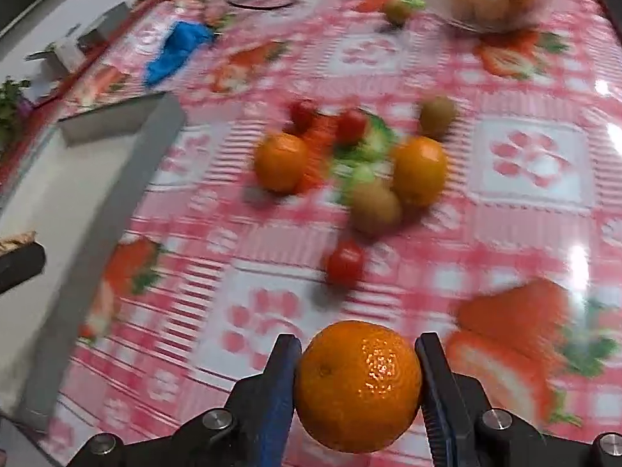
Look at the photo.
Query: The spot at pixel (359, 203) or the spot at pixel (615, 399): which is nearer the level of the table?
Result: the spot at pixel (615, 399)
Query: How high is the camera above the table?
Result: 168 millimetres
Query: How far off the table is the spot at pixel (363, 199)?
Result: 21 millimetres
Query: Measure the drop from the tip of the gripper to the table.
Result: 43 millimetres
